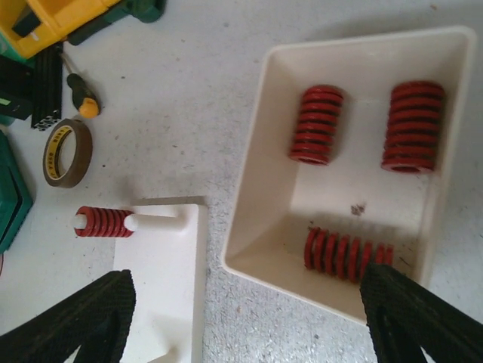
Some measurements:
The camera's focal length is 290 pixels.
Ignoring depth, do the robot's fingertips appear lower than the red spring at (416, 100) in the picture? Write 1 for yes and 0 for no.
1
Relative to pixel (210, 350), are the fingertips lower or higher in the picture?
higher
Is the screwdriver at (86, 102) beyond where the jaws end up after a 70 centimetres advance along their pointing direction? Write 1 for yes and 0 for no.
0
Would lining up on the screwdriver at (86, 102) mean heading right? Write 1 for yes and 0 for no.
0
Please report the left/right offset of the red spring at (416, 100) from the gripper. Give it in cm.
10.4 centimetres right
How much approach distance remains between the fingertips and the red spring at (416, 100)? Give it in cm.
~10.9 centimetres
